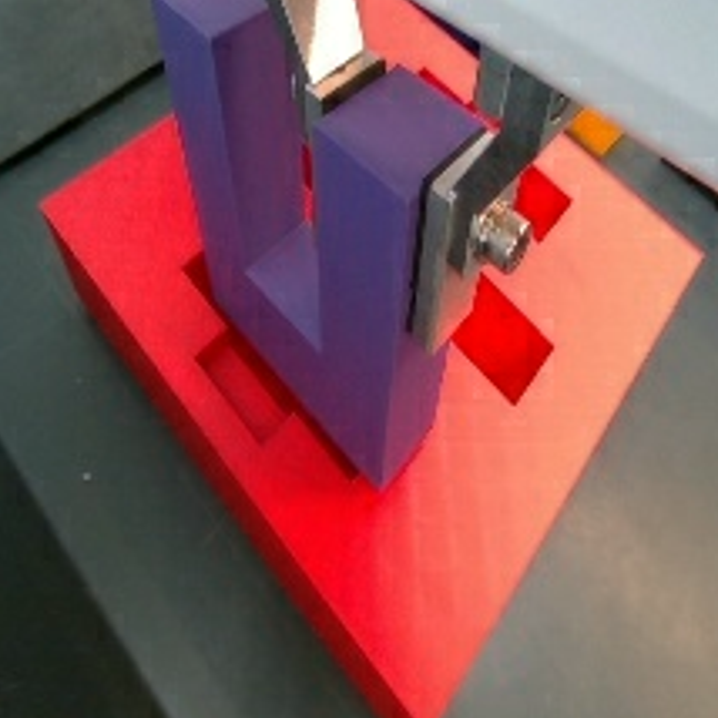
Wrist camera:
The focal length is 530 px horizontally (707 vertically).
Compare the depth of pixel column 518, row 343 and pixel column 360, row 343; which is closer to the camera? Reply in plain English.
Between pixel column 518, row 343 and pixel column 360, row 343, the one closer to the camera is pixel column 360, row 343.
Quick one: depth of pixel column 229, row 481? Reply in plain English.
From where the picture was taken, pixel column 229, row 481 is about 8.1 inches away.
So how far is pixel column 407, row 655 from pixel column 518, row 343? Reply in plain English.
From pixel column 407, row 655 to pixel column 518, row 343 it is 5.0 inches.
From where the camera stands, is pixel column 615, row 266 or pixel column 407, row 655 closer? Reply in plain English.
Comparing pixel column 615, row 266 with pixel column 407, row 655, the nearer to the camera is pixel column 407, row 655.
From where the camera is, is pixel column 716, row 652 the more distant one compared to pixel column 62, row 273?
no
